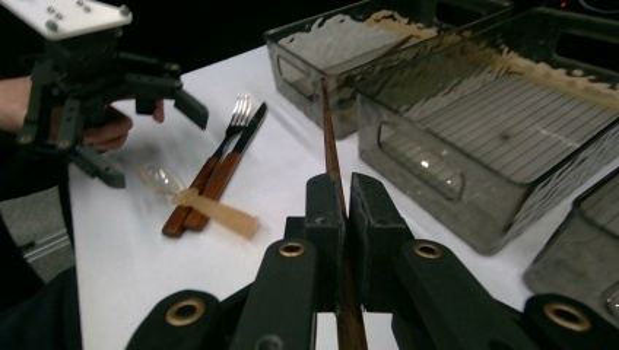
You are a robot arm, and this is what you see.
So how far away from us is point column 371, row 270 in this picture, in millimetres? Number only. 73
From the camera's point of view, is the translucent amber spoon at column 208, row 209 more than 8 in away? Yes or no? yes
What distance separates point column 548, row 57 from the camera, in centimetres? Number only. 36.1
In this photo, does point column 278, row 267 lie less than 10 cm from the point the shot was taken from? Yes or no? yes
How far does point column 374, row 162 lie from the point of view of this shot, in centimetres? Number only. 29.5
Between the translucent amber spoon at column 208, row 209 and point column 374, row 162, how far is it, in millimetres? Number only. 154
